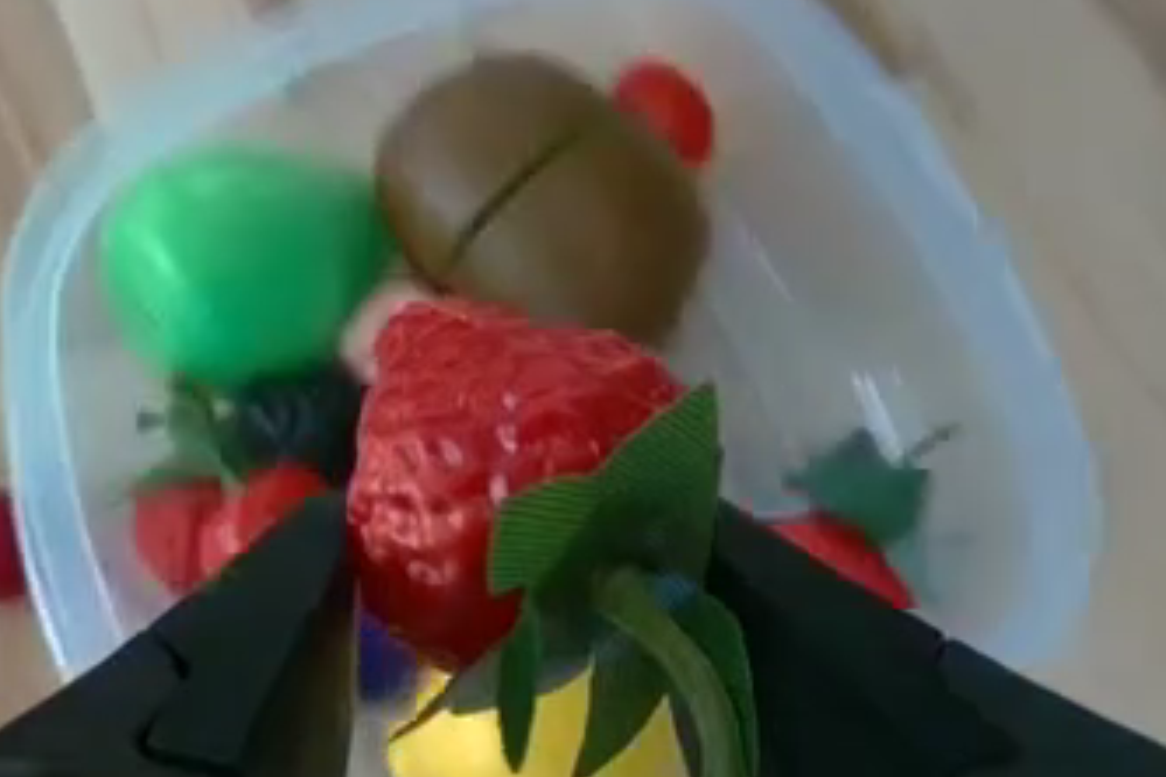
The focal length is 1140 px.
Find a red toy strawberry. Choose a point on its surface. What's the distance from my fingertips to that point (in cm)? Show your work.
Where the fingertips would meet: at (530, 552), depth ≈ 11.0 cm
Red toy strawberry: at (498, 474), depth ≈ 8.8 cm
Ahead = object depth - fingertip depth = 8.8 - 11.0 = -2.2 cm
Right of the fingertips ≈ -0.4 cm
Down from the fingertips ≈ -1.0 cm
Distance = sqrt(ahead^2 + right^2 + down^2) = sqrt((-2.2)^2 + (-0.4)^2 + (-1.0)^2) = 2.4 cm
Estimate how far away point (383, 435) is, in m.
0.095
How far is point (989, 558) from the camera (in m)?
0.216
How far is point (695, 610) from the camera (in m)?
0.089
